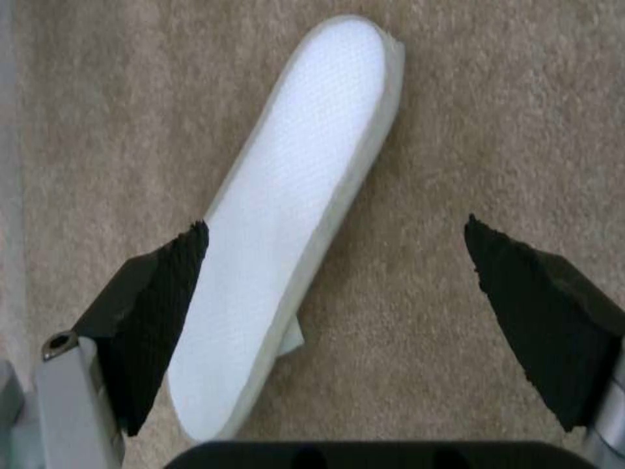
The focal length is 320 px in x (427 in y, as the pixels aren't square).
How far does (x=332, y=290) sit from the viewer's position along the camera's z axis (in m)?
0.23

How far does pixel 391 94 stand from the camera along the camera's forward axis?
0.621 feet

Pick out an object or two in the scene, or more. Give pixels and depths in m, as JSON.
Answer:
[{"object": "white slipper", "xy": [287, 215], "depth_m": 0.210}]

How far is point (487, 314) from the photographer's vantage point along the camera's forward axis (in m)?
0.19

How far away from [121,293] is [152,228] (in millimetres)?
233

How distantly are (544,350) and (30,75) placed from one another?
0.51 meters

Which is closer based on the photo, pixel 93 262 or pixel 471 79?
pixel 471 79

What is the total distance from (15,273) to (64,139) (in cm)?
17.1

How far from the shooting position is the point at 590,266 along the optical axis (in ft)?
0.57

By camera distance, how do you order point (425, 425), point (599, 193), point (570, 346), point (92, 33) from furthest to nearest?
point (92, 33)
point (425, 425)
point (599, 193)
point (570, 346)

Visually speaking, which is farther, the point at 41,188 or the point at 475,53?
the point at 41,188

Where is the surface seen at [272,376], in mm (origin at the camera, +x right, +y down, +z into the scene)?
(-33, 84, 251)

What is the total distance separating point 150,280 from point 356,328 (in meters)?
0.16

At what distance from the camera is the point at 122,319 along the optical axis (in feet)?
0.24

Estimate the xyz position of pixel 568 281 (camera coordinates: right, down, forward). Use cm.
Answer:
(6.6, 0.9, 8.2)

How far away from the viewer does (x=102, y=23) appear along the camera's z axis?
0.31 m

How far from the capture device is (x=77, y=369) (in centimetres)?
6.4

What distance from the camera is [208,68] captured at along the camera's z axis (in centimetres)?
25.6
